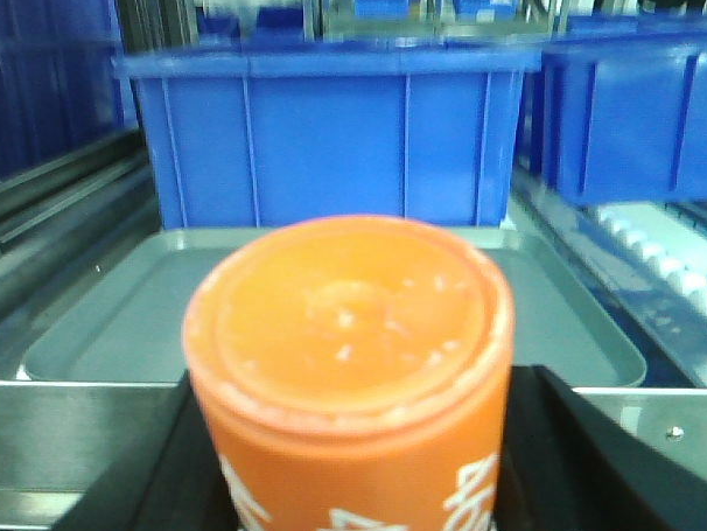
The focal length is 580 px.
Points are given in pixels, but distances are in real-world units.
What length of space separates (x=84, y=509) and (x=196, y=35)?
3.064 ft

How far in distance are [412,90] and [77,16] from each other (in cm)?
63.1

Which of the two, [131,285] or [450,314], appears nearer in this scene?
[450,314]

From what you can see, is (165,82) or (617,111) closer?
(165,82)

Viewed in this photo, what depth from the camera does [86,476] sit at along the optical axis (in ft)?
1.07

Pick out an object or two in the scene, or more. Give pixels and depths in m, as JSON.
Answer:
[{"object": "blue plastic bin", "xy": [323, 145], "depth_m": 0.499}, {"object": "flat grey plastic tray", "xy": [125, 326], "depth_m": 0.407}]

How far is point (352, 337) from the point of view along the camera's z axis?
80 mm

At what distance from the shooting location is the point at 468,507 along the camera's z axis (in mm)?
84

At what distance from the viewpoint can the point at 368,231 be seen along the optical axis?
0.10m

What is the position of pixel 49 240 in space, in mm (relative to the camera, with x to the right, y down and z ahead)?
(-255, -21, 489)

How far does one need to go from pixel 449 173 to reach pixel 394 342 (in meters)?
0.45

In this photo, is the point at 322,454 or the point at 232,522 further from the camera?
the point at 232,522

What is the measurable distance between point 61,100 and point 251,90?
1.603 ft

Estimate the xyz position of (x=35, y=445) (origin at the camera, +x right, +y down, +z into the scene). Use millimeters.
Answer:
(-173, 98, 320)

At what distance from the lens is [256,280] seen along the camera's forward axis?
0.09m

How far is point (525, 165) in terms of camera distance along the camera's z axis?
27.95 inches

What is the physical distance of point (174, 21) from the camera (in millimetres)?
860

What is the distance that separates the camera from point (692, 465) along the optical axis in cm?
30.5
